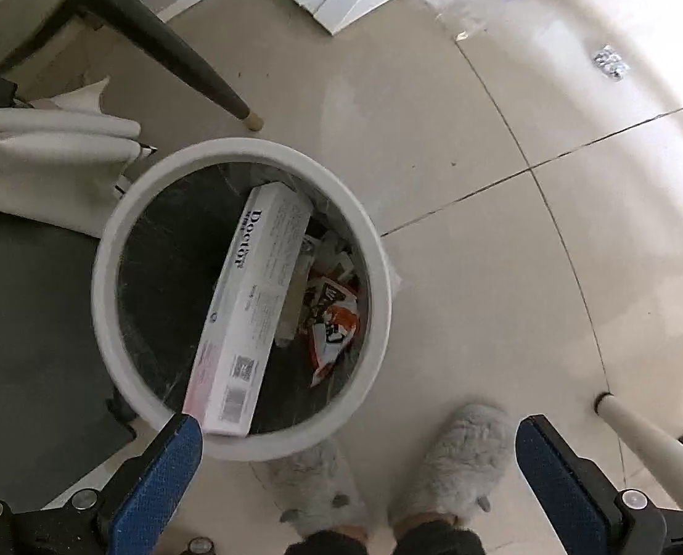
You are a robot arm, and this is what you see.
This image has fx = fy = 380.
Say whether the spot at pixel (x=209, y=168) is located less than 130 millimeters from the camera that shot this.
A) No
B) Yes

A) No

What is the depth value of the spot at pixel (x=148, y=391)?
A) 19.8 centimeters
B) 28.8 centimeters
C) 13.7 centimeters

B) 28.8 centimeters

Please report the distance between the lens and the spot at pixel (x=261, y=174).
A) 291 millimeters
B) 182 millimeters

A) 291 millimeters

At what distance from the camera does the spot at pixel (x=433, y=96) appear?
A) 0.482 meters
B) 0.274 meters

A) 0.482 meters

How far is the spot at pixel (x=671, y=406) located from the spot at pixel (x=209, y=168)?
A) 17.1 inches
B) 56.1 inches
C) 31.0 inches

C) 31.0 inches

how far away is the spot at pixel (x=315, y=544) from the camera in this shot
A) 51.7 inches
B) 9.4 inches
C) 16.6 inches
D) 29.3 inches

C) 16.6 inches

